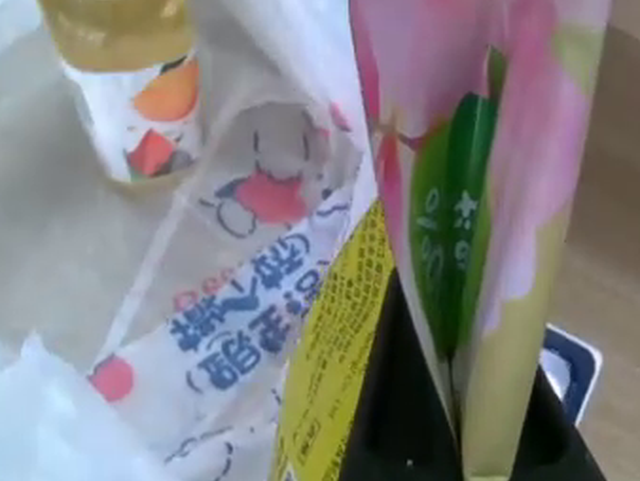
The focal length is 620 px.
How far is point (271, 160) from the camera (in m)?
0.41
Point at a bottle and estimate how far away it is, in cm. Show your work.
Location: (116, 23)
Opposite edges: (72, 83), (195, 61)
Apparent size = √((195 − 72)² + (83 − 61)²) = 125 px
Actual size ≈ 5.6 cm
Distance = focal length × actual size / apparent size = 620 × 5.6 / 125 = 27.8 cm
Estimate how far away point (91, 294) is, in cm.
36.4
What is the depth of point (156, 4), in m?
0.25
